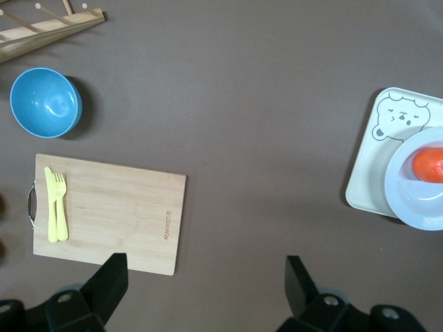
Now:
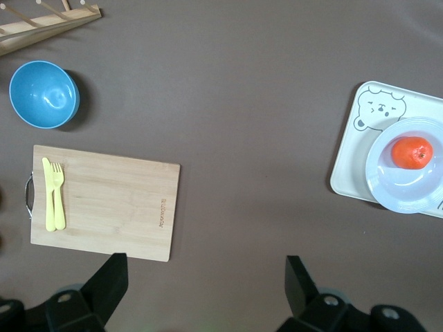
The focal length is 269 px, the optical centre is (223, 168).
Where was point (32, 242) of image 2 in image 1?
[34, 253]
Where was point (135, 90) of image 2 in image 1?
[139, 97]
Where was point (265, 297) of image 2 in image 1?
[274, 314]
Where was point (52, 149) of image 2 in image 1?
[54, 158]
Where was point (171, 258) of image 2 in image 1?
[176, 271]
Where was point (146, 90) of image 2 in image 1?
[151, 97]
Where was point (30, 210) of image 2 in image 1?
[33, 220]
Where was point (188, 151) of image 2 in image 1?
[195, 161]
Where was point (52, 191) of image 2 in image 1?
[55, 201]
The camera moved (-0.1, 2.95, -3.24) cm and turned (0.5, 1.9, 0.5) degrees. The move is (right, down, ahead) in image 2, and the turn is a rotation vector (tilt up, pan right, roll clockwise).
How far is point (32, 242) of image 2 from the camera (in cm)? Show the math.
In image 1: (34, 253)
Lens distortion: small
With the camera's turn undone = (34, 253) rotated by (-0.5, -1.9, -0.5) degrees = (21, 259)
Shift in y = 259 - 242 = 17 px
Pixels from centre = 259 - 168 = 91 px
Depth = (focal length × move down - pixels from centre × move ahead) / shift = (269 × 2.95 - 91 × (-3.24)) / 17 = (793.55 - (-294.84)) / 17 = 1088.39 / 17 = 64.0 cm
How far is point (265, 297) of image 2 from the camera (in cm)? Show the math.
In image 1: (274, 314)
Lens distortion: small
With the camera's turn undone = (274, 314) rotated by (-0.5, -1.9, -0.5) degrees = (266, 316)
Shift in y = 316 - 297 = 19 px
Pixels from centre = 316 - 168 = 148 px
Depth = (focal length × move down - pixels from centre × move ahead) / shift = (269 × 2.95 - 148 × (-3.24)) / 19 = (793.55 - (-479.52)) / 19 = 1273.07 / 19 = 67.0 cm
